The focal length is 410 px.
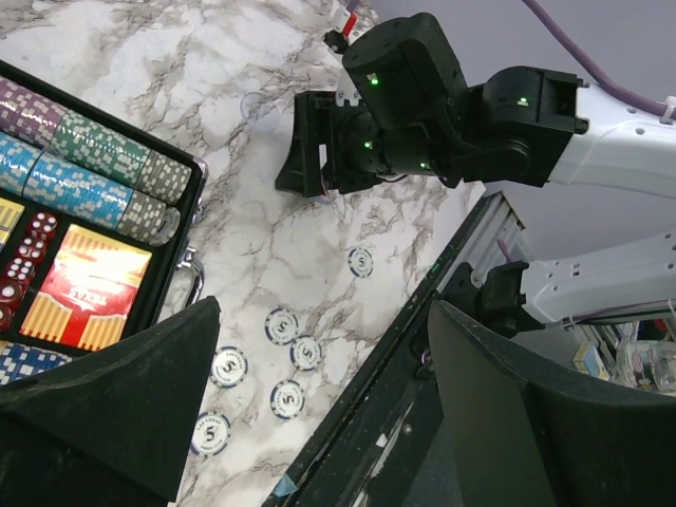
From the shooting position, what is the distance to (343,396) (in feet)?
1.598

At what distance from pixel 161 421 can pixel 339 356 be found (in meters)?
0.401

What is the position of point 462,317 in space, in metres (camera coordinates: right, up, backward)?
(0.036, -0.017, -0.122)

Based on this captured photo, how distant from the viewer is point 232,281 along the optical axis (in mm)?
433

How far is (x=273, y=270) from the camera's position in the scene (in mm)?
464

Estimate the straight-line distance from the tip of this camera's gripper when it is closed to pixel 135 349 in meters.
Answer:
0.067

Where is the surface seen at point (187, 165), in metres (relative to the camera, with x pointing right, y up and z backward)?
(-0.147, 0.089, -0.394)

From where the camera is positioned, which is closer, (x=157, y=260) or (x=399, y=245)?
(x=157, y=260)

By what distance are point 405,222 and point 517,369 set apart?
542mm

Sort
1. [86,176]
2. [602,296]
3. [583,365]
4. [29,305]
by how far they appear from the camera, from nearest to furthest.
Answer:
[29,305]
[86,176]
[602,296]
[583,365]

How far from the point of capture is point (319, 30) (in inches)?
23.66

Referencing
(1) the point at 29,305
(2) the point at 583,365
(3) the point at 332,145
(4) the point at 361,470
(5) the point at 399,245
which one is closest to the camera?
(1) the point at 29,305

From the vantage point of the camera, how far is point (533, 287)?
483mm

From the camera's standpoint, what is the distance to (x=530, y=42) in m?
0.617

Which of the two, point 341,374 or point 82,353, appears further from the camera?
point 341,374

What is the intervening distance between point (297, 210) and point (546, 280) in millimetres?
303

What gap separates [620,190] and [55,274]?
786 mm

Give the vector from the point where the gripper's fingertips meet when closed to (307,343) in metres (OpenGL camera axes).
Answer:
(-0.031, -0.078, -0.319)

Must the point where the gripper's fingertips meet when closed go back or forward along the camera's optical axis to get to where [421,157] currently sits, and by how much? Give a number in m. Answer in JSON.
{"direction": "forward", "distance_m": 0.193}

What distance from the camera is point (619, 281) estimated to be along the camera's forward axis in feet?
1.341

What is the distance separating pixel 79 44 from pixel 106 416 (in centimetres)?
44.4

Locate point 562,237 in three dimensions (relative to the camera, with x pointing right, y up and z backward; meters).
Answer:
(0.423, 0.041, -0.785)

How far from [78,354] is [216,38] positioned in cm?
38.2

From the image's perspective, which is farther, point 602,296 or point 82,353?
point 602,296

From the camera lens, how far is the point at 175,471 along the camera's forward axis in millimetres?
110

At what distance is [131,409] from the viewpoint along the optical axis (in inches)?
3.43

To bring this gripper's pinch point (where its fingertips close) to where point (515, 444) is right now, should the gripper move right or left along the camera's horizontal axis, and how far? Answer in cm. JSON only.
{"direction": "right", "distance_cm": 3.8}
